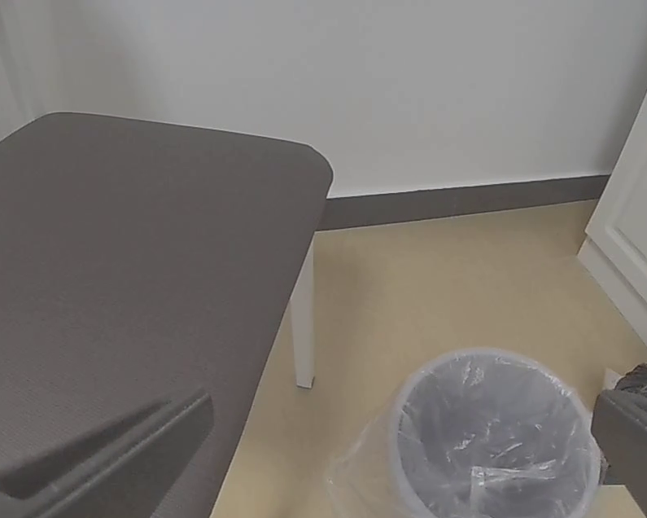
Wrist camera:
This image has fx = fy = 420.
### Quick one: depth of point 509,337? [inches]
30.3

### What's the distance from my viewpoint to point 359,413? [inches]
26.5

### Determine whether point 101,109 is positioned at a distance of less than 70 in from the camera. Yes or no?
yes

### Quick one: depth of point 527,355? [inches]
29.2

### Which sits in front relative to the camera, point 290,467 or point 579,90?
point 290,467

